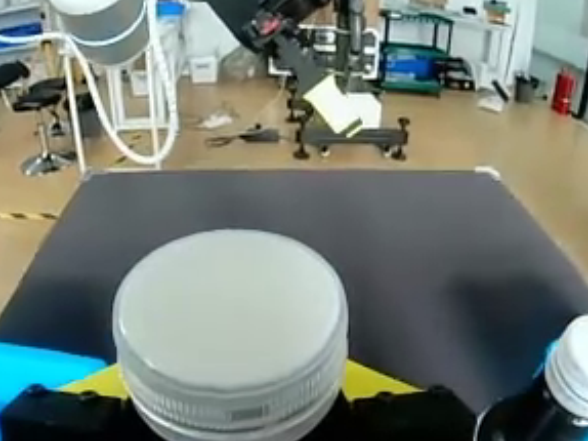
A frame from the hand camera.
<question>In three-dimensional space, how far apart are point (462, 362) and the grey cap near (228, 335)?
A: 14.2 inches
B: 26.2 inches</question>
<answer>A</answer>
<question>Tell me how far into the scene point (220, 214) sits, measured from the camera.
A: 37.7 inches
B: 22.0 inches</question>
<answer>B</answer>
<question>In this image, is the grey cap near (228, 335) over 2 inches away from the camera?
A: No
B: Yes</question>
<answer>B</answer>
